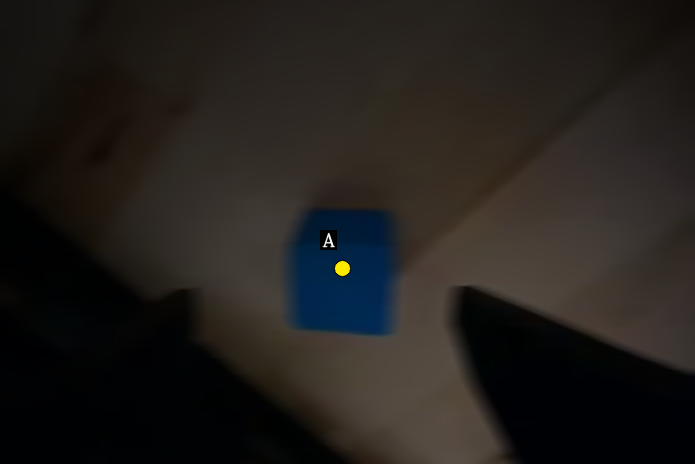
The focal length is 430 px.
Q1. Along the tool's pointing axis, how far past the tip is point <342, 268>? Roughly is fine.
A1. 0.01 m

